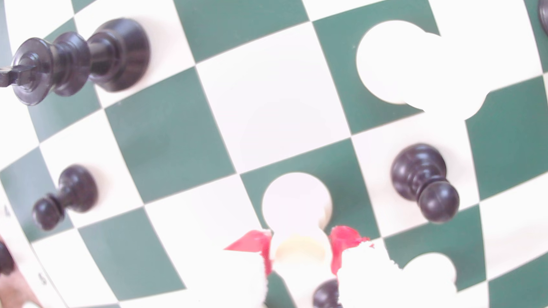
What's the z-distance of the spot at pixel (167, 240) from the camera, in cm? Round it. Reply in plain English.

The spot at pixel (167, 240) appears at a camera distance of 14 centimetres.

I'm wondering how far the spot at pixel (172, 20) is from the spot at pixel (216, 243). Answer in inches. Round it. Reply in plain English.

A string stretched from the spot at pixel (216, 243) to the spot at pixel (172, 20) would measure 3 inches.

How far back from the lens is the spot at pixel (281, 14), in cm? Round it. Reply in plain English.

The z-distance from the camera to the spot at pixel (281, 14) is 11 centimetres.

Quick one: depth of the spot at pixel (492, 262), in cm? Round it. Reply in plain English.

The estimated depth of the spot at pixel (492, 262) from the camera is 13 centimetres.

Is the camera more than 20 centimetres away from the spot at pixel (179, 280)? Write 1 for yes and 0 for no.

0

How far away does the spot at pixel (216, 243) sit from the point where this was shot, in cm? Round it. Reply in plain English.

Looking through the camera, the spot at pixel (216, 243) is about 13 centimetres away.

